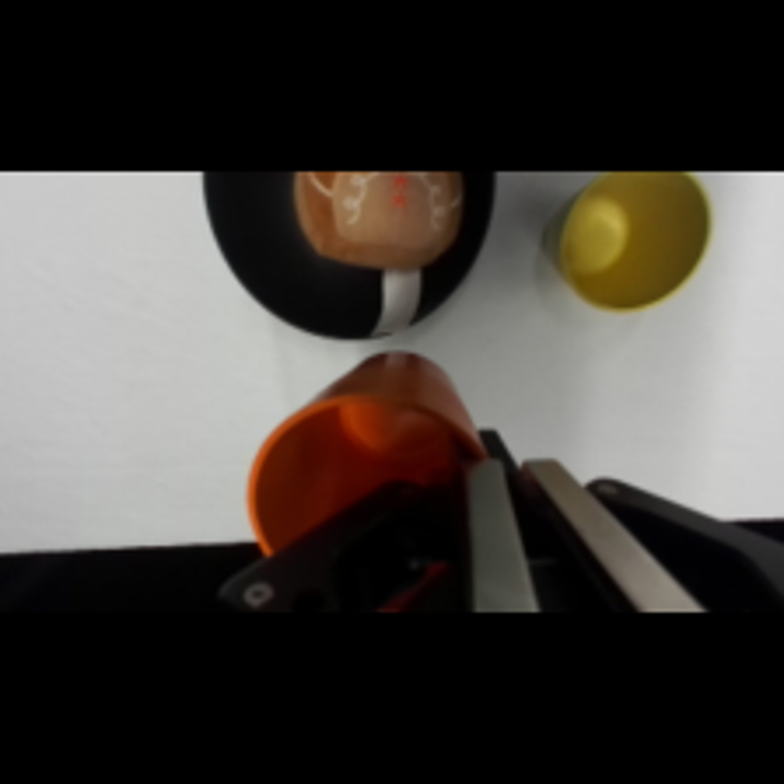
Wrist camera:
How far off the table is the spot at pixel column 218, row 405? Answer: 0 cm.
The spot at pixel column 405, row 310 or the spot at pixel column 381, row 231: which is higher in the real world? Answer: The spot at pixel column 381, row 231.
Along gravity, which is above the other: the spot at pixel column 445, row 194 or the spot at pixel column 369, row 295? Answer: The spot at pixel column 445, row 194.
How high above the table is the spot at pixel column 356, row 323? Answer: 5 cm.
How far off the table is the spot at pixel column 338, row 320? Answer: 5 cm.
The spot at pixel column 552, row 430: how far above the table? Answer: 0 cm.
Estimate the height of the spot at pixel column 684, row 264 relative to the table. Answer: 7 cm.
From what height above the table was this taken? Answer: 34 cm.
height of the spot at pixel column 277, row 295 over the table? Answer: 5 cm.
